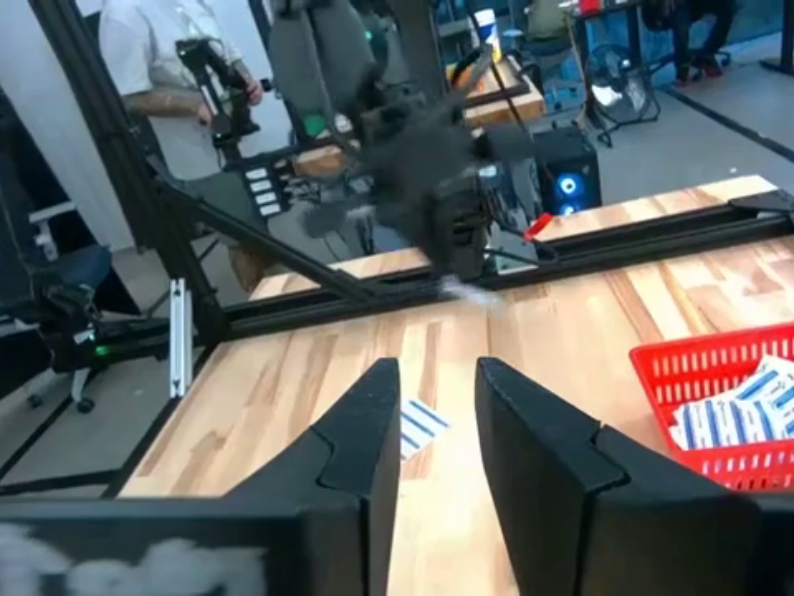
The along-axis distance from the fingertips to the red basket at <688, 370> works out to 27.4 centimeters.
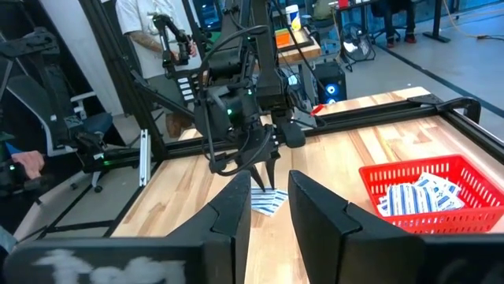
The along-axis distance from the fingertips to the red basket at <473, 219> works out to 16.6 centimeters.
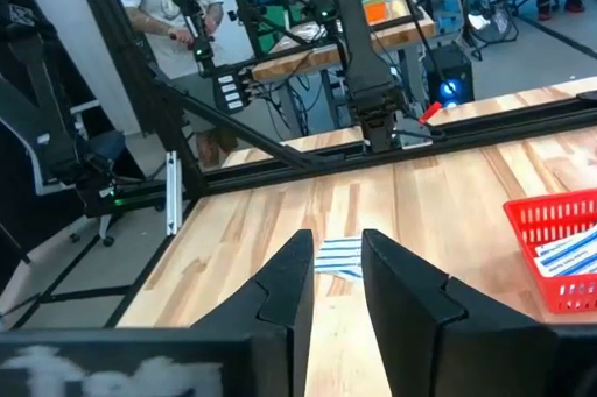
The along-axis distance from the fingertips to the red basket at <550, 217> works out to 26.1 centimeters.
